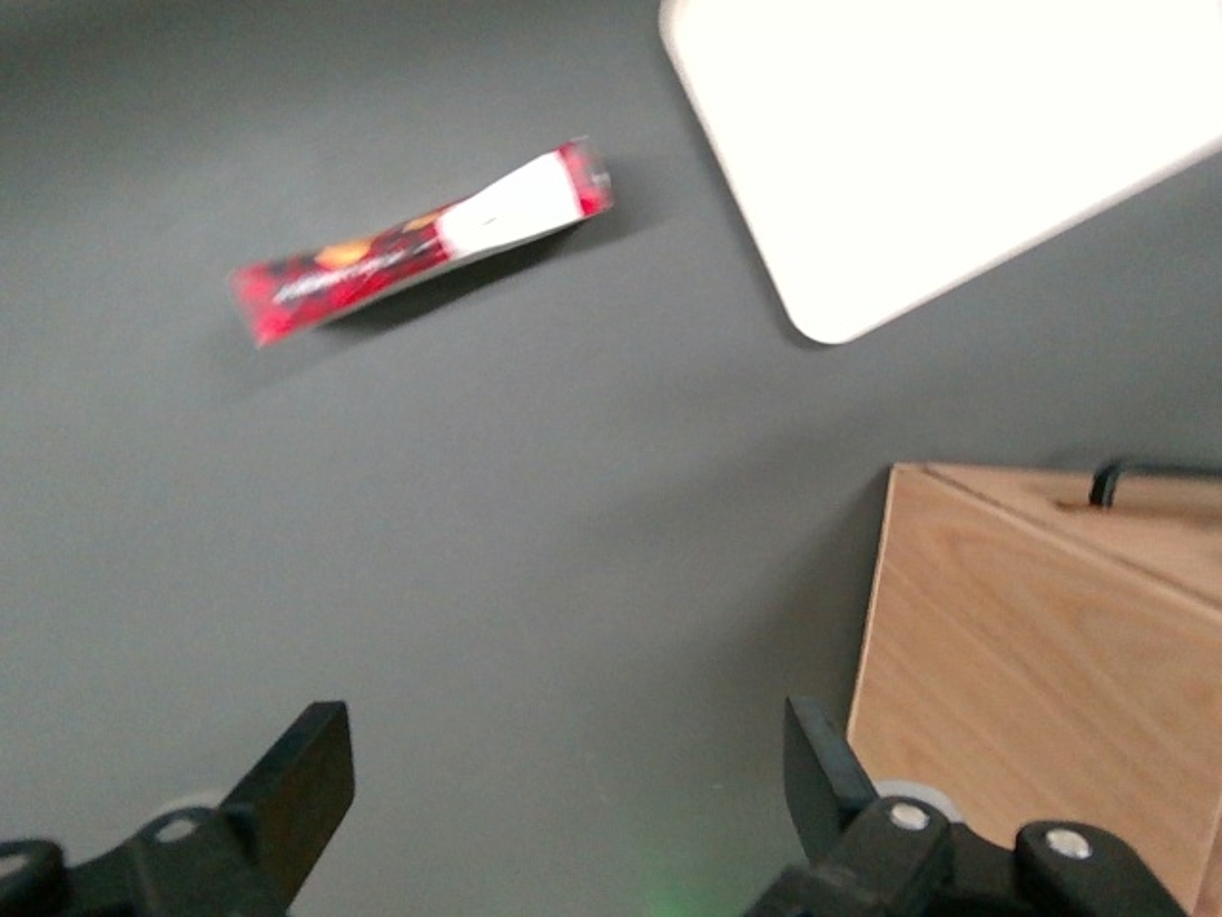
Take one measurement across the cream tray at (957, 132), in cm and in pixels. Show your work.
True size ≈ 33.8 cm
Edges: (724, 171), (1175, 171)
Apparent size = 1175 − 724 = 451 px
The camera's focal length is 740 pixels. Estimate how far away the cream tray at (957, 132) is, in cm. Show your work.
Distance = focal length × true size ÷ apparent size = 740 × 33.8 ÷ 451 = 55.5 cm
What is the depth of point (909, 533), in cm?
54.2
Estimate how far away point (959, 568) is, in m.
0.473
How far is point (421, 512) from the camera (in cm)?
54.5
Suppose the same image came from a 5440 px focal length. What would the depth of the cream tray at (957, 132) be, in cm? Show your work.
Distance = focal length × true size ÷ apparent size = 5440 × 33.8 ÷ 451 = 407.7 cm
